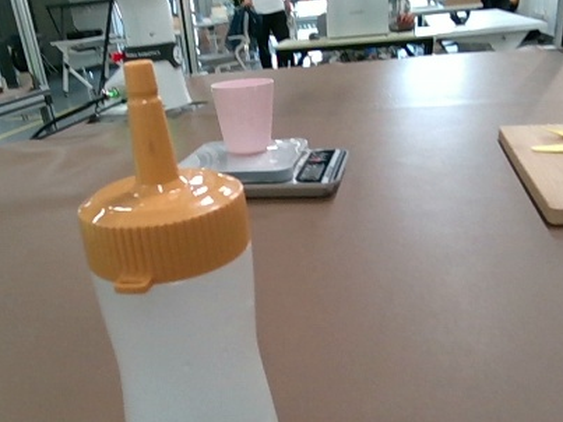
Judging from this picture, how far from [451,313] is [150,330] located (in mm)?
267

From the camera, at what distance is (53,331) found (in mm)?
392

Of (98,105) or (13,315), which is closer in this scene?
(13,315)

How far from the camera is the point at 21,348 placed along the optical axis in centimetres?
37.5

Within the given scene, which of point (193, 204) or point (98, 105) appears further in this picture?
point (98, 105)

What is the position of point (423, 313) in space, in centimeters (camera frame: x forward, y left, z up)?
(37.8, -9.9, -7.2)

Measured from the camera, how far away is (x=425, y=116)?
0.960 meters

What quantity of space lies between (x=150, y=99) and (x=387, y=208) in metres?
0.432

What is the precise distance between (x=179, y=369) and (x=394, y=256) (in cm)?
32.7

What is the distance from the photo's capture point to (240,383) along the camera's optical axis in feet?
0.579

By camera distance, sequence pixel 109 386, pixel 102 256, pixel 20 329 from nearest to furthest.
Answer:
pixel 102 256, pixel 109 386, pixel 20 329

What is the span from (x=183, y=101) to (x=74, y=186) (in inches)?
21.49

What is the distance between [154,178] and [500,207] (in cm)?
46.1

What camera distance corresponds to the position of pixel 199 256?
0.511ft

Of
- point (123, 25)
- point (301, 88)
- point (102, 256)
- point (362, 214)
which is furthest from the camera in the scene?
point (301, 88)

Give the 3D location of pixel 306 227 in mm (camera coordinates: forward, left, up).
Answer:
(541, -25, -17)

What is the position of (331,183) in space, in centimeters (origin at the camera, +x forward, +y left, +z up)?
(60.5, -5.5, 2.9)

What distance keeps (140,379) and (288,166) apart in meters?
0.466

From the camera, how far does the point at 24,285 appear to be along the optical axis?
470 mm

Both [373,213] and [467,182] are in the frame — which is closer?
[373,213]

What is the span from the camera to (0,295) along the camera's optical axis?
17.96 inches

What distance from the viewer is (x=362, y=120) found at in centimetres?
97.1

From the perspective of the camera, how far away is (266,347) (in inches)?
13.91
